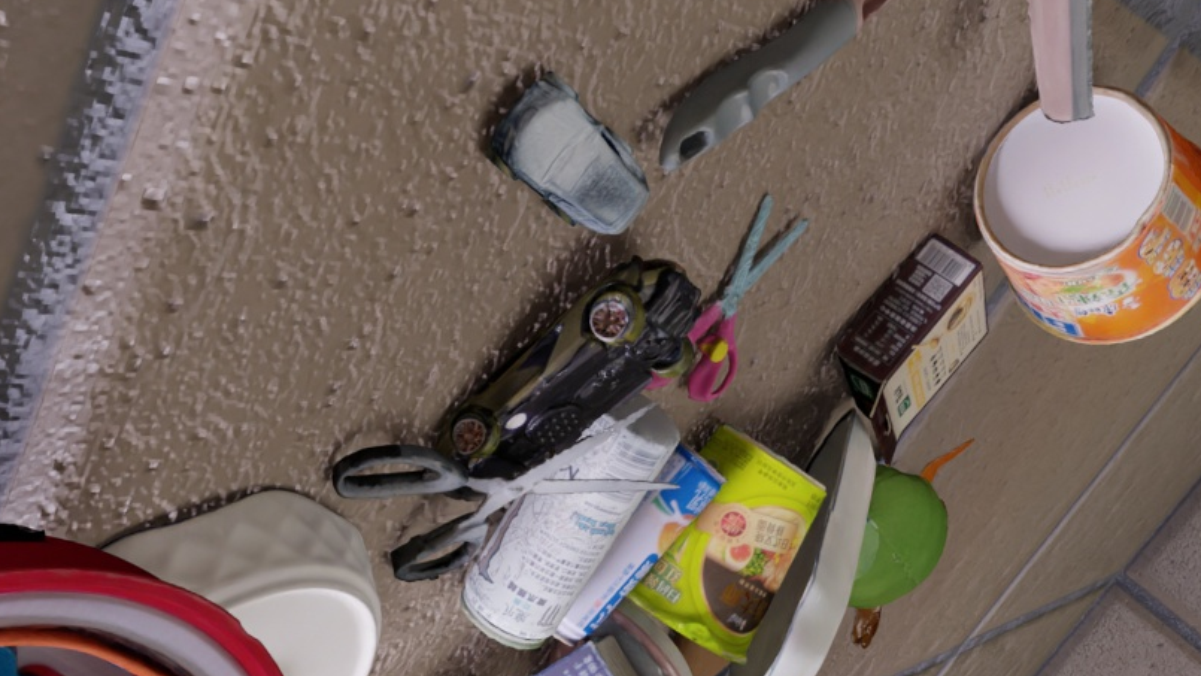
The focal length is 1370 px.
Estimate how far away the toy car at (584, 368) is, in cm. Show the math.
Edges: (464, 474), (688, 277)
Physical size parallel to the image plane ≈ 14.2 cm
Apparent size = √((688 − 464)² + (474 − 277)²) = 298 px
Distance = focal length × physical size ÷ apparent size = 1370 × 14.2 ÷ 298 = 65.3 cm
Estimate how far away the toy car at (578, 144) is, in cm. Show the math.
Edges: (508, 108), (639, 214)
Physical size parallel to the image plane ≈ 6.8 cm
Apparent size = √((639 − 508)² + (214 − 108)²) = 169 px
Distance = focal length × physical size ÷ apparent size = 1370 × 6.8 ÷ 169 = 55.1 cm
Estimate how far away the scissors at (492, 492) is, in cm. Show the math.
Edges: (330, 470), (647, 416)
Physical size parallel to the image plane ≈ 15.3 cm
Apparent size = √((647 − 330)² + (470 − 416)²) = 322 px
Distance = focal length × physical size ÷ apparent size = 1370 × 15.3 ÷ 322 = 65.1 cm
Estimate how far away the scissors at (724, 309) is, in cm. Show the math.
Edges: (800, 217), (689, 399)
Physical size parallel to the image plane ≈ 11.6 cm
Apparent size = √((800 − 689)² + (399 − 217)²) = 213 px
Distance = focal length × physical size ÷ apparent size = 1370 × 11.6 ÷ 213 = 74.6 cm
